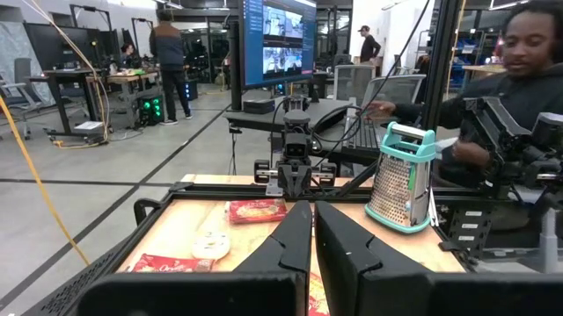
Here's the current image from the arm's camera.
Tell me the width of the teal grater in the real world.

I'd say 0.126 meters.

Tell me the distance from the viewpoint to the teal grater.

Approximately 0.676 meters.

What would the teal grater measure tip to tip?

0.248 meters or so.

